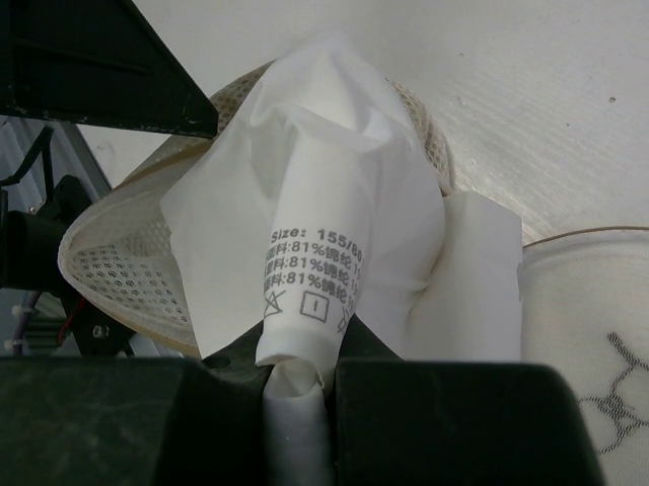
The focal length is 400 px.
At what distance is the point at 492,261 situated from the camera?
19.5 cm

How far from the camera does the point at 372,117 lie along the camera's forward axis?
4.74 inches

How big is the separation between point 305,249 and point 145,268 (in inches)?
5.38

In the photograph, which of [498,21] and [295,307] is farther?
[498,21]

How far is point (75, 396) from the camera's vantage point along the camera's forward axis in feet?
0.105

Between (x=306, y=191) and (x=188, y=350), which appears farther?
(x=188, y=350)

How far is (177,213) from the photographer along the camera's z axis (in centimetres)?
18.5

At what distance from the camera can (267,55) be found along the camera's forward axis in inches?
12.80

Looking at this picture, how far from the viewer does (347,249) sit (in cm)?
8.8

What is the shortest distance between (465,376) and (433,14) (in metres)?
0.284

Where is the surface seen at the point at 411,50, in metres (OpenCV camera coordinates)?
(0.052, -0.127, 0.263)

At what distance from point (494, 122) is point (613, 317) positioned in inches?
4.65

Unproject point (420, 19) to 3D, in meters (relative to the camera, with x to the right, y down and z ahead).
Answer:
(0.059, -0.148, 0.265)

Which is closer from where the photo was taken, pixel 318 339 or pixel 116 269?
pixel 318 339

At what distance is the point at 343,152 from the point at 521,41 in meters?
0.192

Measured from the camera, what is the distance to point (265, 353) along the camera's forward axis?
3.06 inches

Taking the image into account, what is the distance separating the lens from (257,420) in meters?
0.052

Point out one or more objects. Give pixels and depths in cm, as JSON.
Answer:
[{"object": "bra", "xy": [335, 182], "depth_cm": 9.5}]
